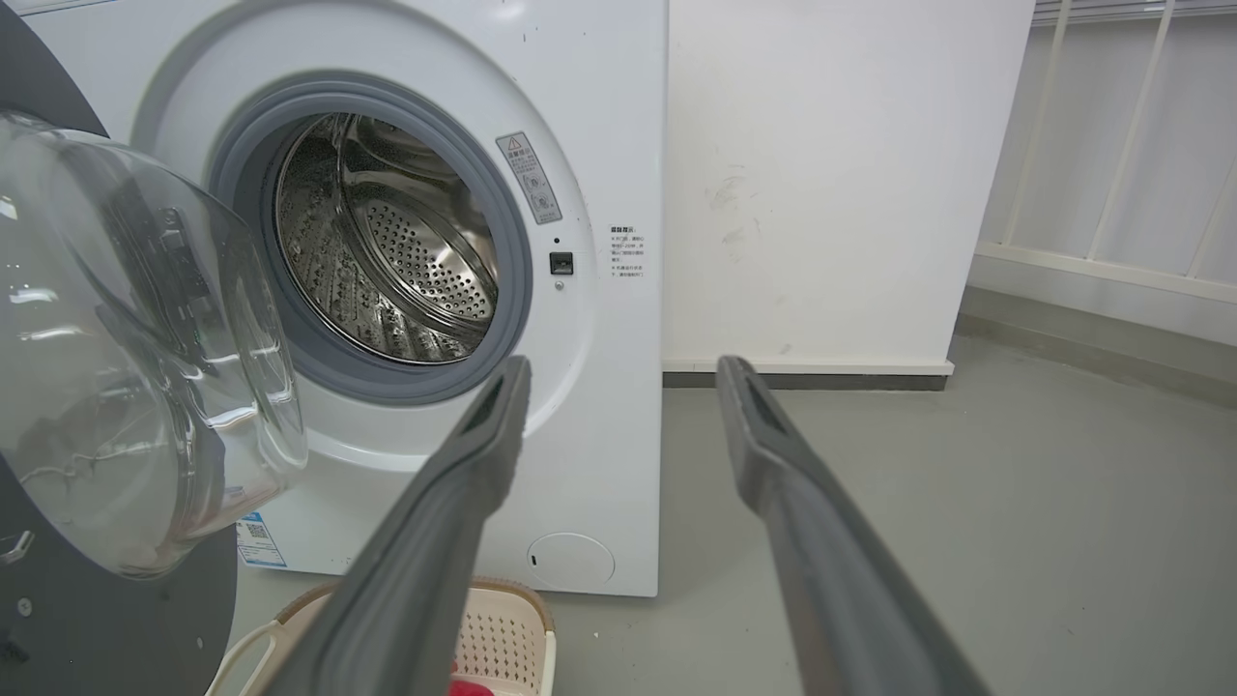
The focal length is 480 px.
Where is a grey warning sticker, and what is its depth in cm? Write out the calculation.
Pixel: (513, 143)
Endpoints: (509, 135), (552, 220)
Size in pixels = √((552 - 509)² + (220 - 135)²) = 95 px
Actual size ≈ 8.2 cm
Depth = focal length · actual size / size in pixels = 480 · 8.2 / 95 = 41.4 cm
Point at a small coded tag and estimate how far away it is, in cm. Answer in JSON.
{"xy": [255, 544], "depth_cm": 67.7}
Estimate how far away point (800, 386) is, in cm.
115.0
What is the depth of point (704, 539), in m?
0.767
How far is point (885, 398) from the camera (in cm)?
110.3
